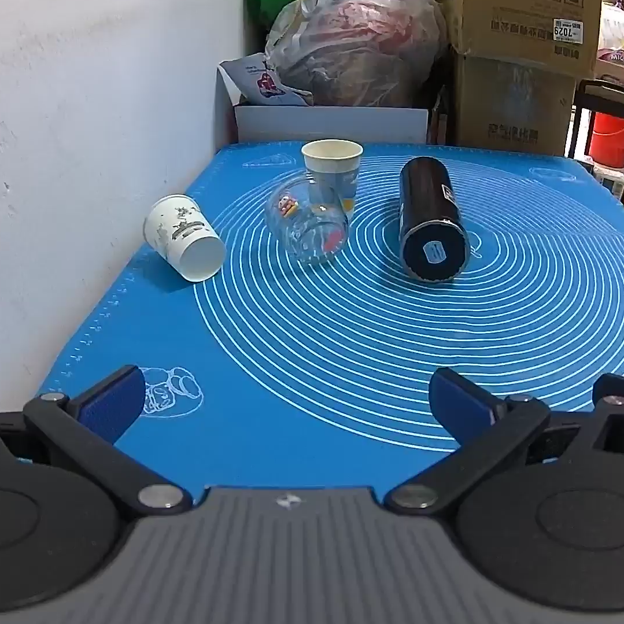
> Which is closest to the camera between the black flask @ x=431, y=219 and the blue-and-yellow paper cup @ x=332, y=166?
the black flask
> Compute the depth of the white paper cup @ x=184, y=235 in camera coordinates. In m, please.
0.397 m
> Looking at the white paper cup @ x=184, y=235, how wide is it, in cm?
5.7 cm
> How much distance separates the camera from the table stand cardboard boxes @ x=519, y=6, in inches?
21.1 in
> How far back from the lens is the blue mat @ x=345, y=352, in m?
0.332 m
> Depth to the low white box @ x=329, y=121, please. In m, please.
0.747 m
